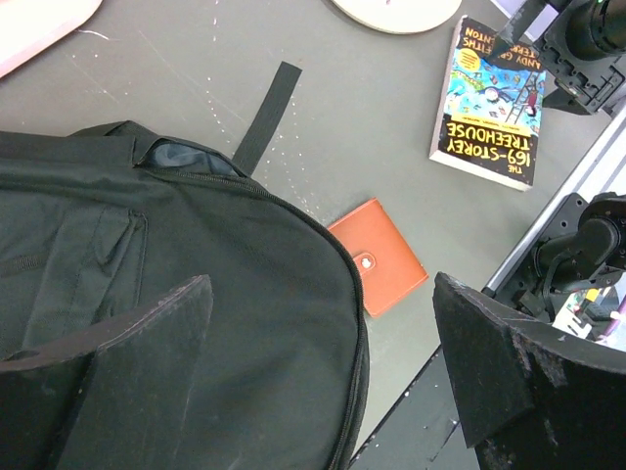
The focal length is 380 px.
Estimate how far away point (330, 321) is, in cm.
29.6
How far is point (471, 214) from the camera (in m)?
0.449
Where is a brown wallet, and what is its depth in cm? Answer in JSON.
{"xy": [389, 269], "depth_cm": 40.0}
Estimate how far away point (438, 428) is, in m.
0.387
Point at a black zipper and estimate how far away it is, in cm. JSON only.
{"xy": [163, 173], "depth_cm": 31.3}
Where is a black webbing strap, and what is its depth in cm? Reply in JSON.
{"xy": [257, 137], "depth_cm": 41.7}
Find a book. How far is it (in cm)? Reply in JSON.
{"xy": [485, 136], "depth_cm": 45.1}
